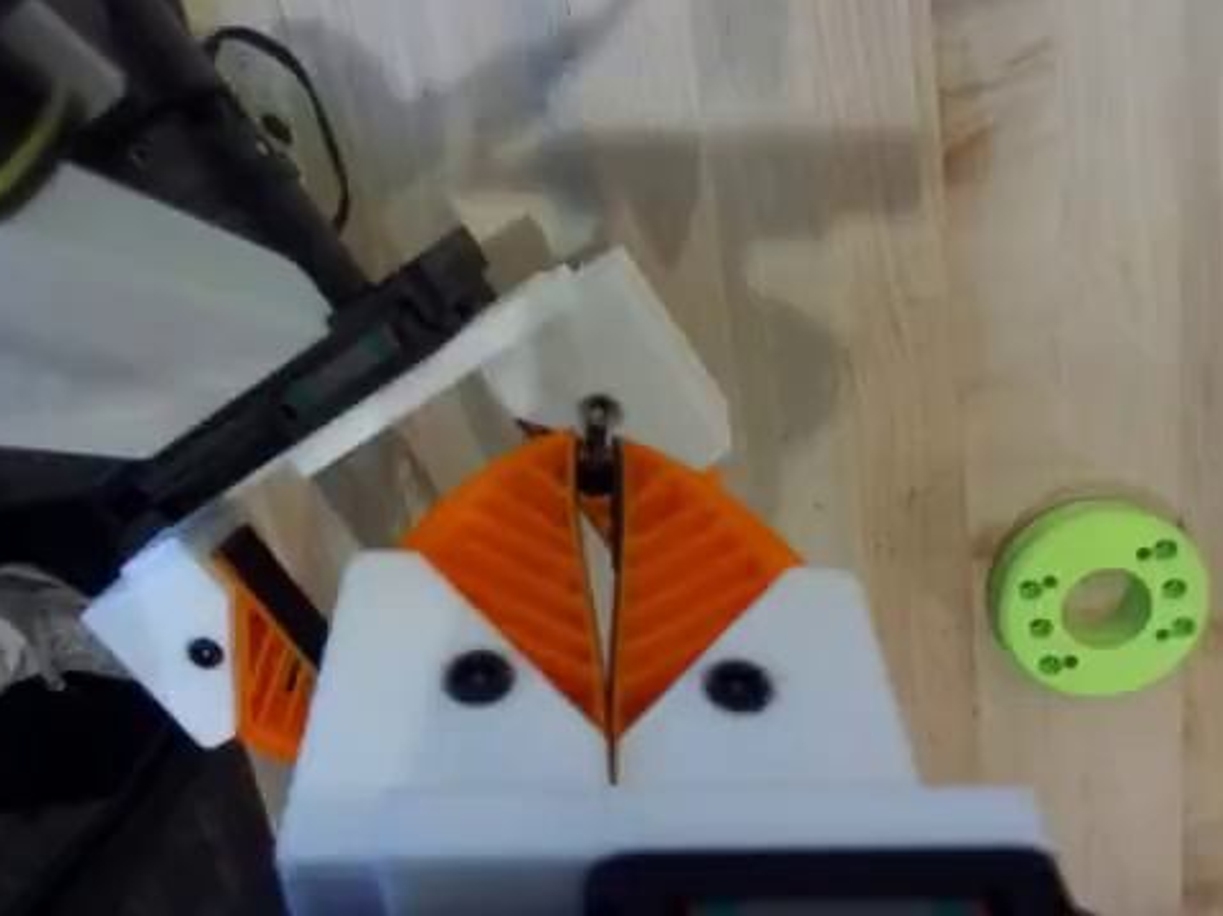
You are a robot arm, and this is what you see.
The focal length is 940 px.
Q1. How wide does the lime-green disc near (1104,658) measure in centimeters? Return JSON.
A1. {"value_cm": 9.0}

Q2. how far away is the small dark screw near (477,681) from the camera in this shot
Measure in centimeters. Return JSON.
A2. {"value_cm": 12.2}

